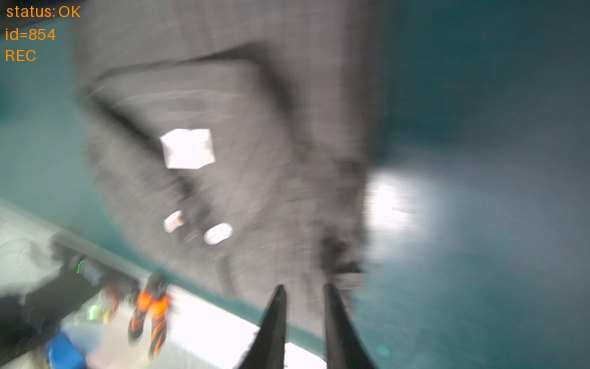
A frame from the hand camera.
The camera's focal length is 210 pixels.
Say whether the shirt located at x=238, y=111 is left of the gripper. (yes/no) Yes
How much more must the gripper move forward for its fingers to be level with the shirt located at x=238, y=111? Around 5.3 cm forward.
